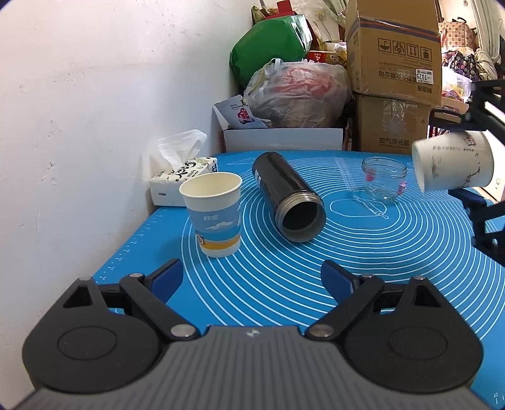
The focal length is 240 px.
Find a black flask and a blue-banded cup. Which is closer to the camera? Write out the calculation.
Black flask: at (288, 195), depth: about 27.3 cm
Blue-banded cup: at (215, 215), depth: about 24.5 cm
Comparison: 24.5 < 27.3
Answer: blue-banded cup
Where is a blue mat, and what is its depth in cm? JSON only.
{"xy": [363, 252], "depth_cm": 26.0}
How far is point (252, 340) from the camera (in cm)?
5.6
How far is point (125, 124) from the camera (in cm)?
32.9
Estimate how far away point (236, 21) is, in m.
0.815
